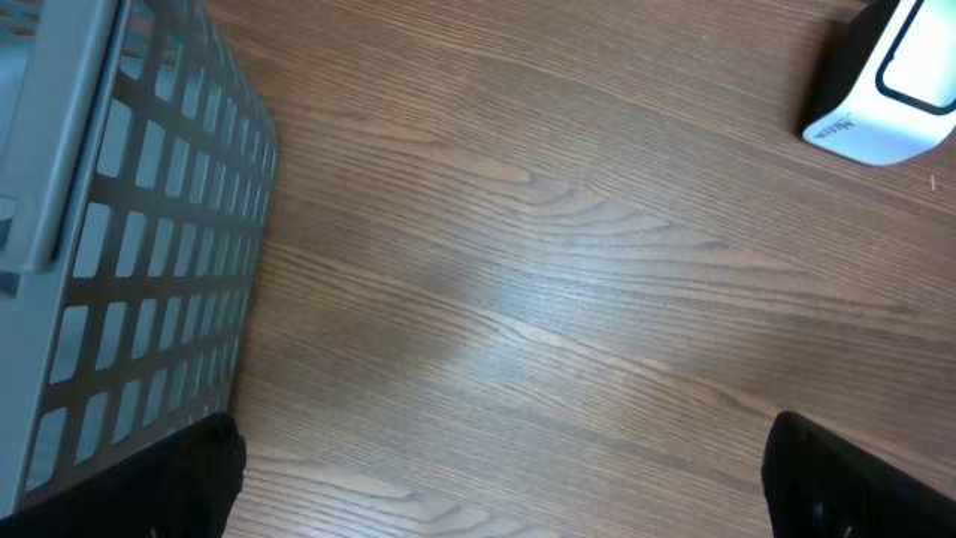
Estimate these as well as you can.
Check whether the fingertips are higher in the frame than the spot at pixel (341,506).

Yes.

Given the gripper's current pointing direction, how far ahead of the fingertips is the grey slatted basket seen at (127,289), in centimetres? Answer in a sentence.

To be level with the grey slatted basket, the gripper must still advance 9.1cm.

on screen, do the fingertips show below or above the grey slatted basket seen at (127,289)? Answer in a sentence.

The fingertips appear below the grey slatted basket seen at (127,289) in the picture.

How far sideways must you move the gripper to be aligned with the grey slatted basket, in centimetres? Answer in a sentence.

The off-center distance of the grey slatted basket from the gripper centerline is 13.5cm to the left.

